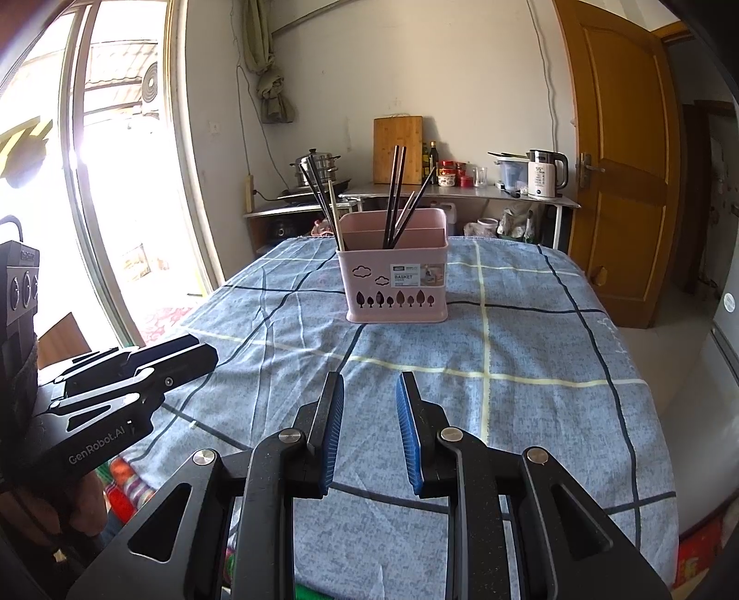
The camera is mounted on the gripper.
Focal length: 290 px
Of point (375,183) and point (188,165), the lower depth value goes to point (188,165).
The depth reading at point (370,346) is 0.36 m.
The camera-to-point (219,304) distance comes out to 0.51 m.
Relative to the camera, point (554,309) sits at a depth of 0.38 m.
